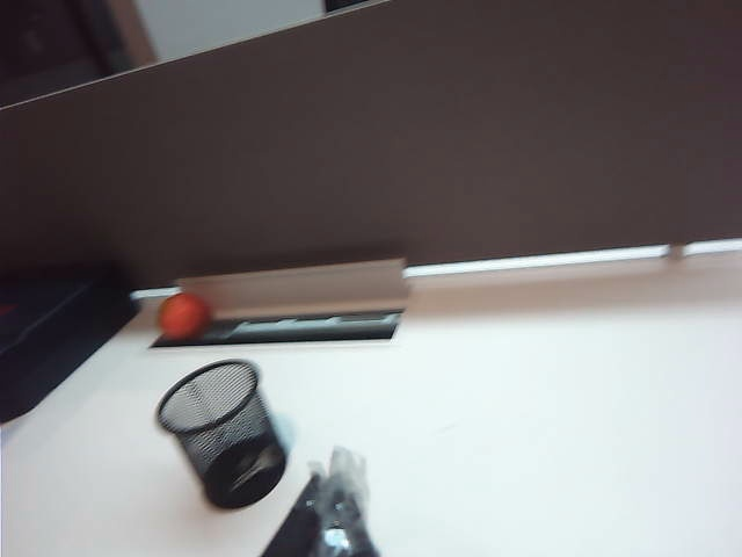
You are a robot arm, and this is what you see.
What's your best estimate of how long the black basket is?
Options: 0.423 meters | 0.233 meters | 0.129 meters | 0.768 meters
0.129 meters
